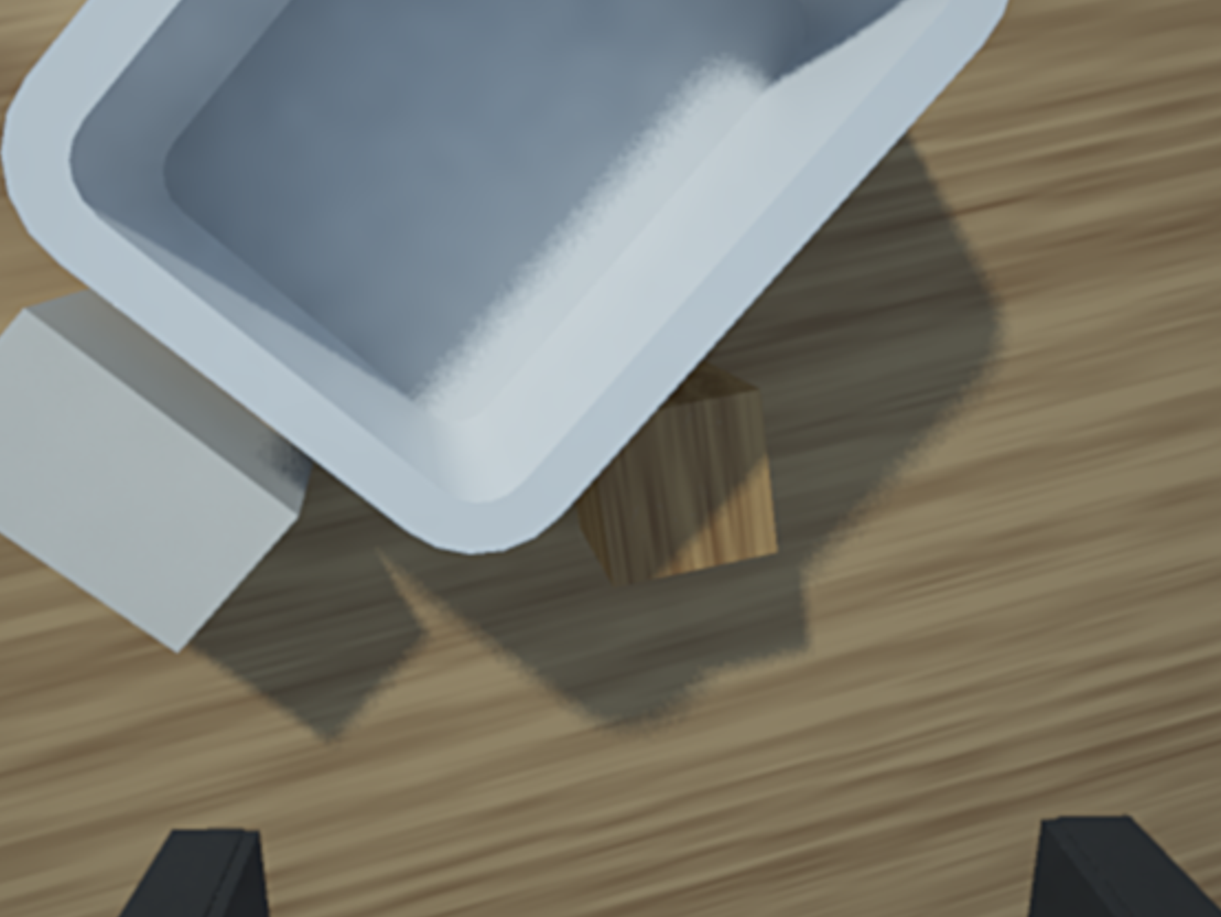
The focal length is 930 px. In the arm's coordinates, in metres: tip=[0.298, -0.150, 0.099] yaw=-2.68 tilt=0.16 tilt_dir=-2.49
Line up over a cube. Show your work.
Cube: at (684, 486)
Going straight down, the gripper lands at: (540, 605)
Gap right in the image ≈ 0.022 m
Gap up in the image ≈ 0.036 m
Image right, in the arm's axes = (cos(yaw), sin(yaw)) = (cos(-2.68), sin(-2.68)) = (-0.895, -0.445)
Image up, in the arm's axes = (-sin(yaw), cos(yaw)) = (0.445, -0.895)
Move = gap right × image right + gap up × image up = 0.022 × (-0.895, -0.445) + 0.036 × (0.445, -0.895) = (-0.004, -0.042) m
New position = tip + move = (0.298, -0.150) + (-0.004, -0.042) = (0.294, -0.192) m
Distance to move = √((-0.004)² + (-0.042)²) = 0.042 m
Lined up before moving (within 0.02 m)? 0.042 ≥ 0.02, so no
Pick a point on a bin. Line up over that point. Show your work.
Bin: at (485, 150)
Going straight down, the gripper lands at: (540, 605)
Gap right in the image ≈ -0.008 m
Gap up in the image ≈ 0.096 m
Image right, in the arm's axes = (cos(yaw), sin(yaw)) = (cos(-2.68), sin(-2.68)) = (-0.895, -0.445)
Image up, in the arm's axes = (-sin(yaw), cos(yaw)) = (0.445, -0.895)
Move = gap right × image right + gap up × image up = -0.008 × (-0.895, -0.445) + 0.096 × (0.445, -0.895) = (0.050, -0.082) m
New position = tip + move = (0.298, -0.150) + (0.050, -0.082) = (0.348, -0.232) m
Distance to move = √(0.050² + (-0.082)²) = 0.096 m
Lined up before moving (within 0.02 m)? 0.096 ≥ 0.02, so no
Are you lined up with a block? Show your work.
Block: at (113, 464)
Going straight down, the gripper lands at: (540, 605)
Gap right in the image ≈ -0.074 m
Gap up in the image ≈ 0.047 m
Image right, in the arm's axes = (cos(yaw), sin(yaw)) = (cos(-2.68), sin(-2.68)) = (-0.895, -0.445)
Image up, in the arm's axes = (-sin(yaw), cos(yaw)) = (0.445, -0.895)
Move = gap right × image right + gap up × image up = -0.074 × (-0.895, -0.445) + 0.047 × (0.445, -0.895) = (0.087, -0.009) m
New position = tip + move = (0.298, -0.150) + (0.087, -0.009) = (0.385, -0.159) m
Distance to move = √(0.087² + (-0.009)²) = 0.087 m
Lined up (within 0.02 m)? 0.087 ≥ 0.02, so no
